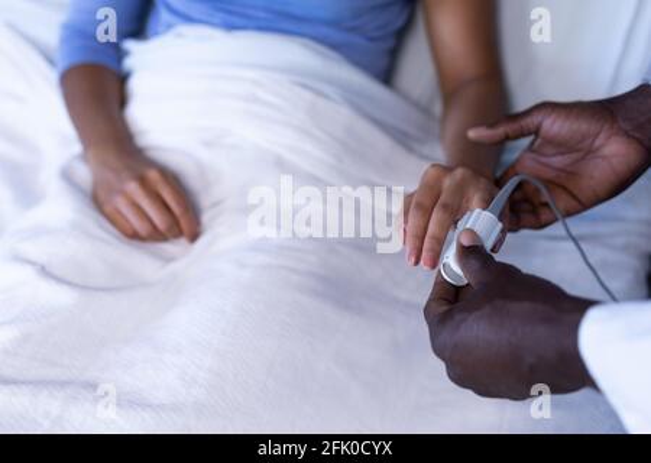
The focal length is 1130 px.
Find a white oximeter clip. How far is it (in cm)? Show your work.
Pixel: (483, 232)
Opposite edges: (444, 278), (489, 213)
Apparent span = √((489 - 444)² + (278 - 213)²) = 79 px
Actual span ≈ 5.6 cm
Distance from the camera = focal length · actual span / apparent span = 1130 · 5.6 / 79 = 80.1 cm
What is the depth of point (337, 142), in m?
1.038
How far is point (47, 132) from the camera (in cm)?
112.3
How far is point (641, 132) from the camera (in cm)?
95.5
